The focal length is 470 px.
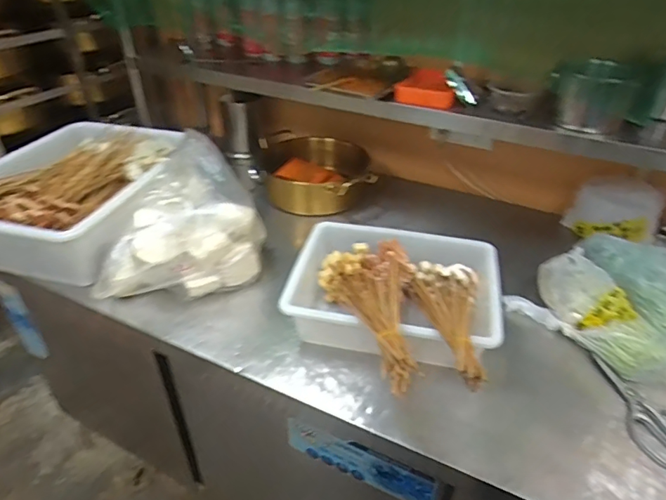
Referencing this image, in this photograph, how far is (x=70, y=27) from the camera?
133.8cm

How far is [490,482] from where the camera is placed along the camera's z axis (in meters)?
0.639

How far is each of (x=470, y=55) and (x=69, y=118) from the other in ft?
4.712

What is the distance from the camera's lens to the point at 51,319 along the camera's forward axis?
45.12 inches

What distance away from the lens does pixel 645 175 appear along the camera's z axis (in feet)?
3.582

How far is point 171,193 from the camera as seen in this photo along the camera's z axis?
883 mm

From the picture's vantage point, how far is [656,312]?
2.630ft

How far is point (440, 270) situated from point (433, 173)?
61.3cm

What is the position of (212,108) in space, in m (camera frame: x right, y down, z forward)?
(-0.430, -0.506, 1.670)

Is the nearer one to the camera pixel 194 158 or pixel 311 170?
pixel 194 158

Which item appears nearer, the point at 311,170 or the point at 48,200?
the point at 48,200

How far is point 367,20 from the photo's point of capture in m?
1.248

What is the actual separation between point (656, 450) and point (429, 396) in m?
0.333

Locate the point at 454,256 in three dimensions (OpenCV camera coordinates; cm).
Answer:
(24.0, 1.3, 92.6)

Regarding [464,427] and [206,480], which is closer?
[464,427]

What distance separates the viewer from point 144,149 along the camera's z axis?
121.3 cm

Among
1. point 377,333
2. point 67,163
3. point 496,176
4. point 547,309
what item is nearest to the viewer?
point 377,333

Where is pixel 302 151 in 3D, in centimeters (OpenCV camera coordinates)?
(-8.7, -28.1, 132.9)

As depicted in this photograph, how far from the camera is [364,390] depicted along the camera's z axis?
0.757 meters

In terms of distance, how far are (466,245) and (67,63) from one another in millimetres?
1294

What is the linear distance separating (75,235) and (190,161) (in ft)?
0.842

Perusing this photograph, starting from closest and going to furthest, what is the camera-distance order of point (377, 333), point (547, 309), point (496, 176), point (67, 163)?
point (377, 333), point (547, 309), point (67, 163), point (496, 176)

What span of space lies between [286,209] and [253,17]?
56.7 cm
